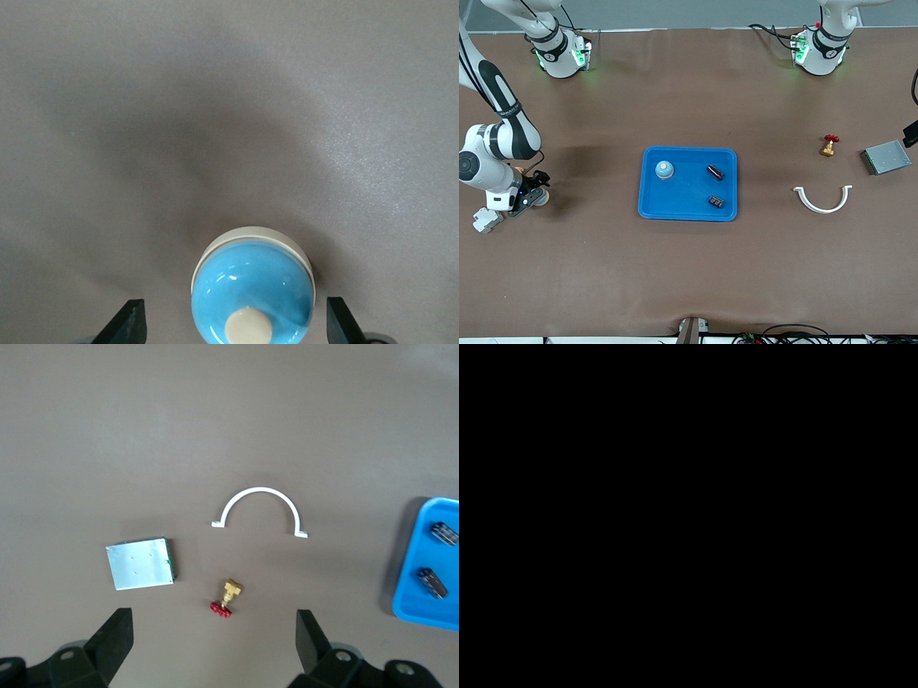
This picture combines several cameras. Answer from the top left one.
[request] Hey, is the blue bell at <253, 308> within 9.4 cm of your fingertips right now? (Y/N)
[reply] Y
